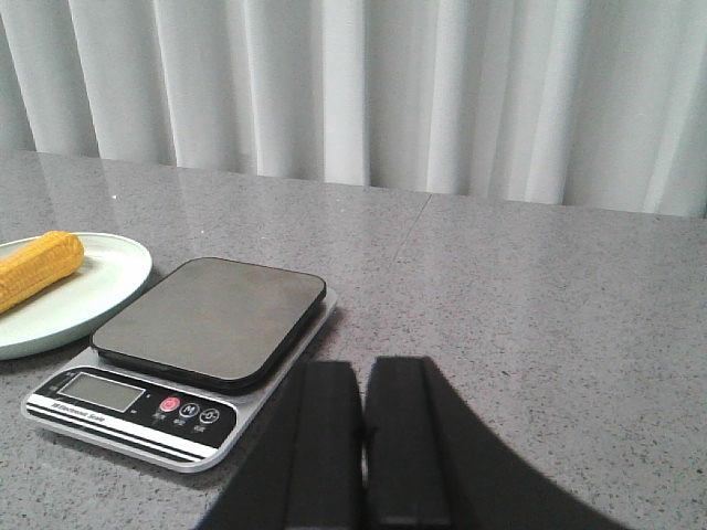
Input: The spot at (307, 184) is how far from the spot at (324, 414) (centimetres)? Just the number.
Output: 69.8
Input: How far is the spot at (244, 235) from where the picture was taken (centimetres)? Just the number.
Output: 62.4
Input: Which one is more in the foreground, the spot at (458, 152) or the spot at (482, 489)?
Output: spot at (482, 489)
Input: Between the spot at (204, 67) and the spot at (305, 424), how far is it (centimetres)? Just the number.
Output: 80.0
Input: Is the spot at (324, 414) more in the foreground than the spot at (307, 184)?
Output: Yes
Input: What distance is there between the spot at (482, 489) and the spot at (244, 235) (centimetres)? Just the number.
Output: 57.4
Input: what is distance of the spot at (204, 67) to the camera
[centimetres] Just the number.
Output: 80.1
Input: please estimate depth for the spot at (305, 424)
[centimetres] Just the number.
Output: 8.7
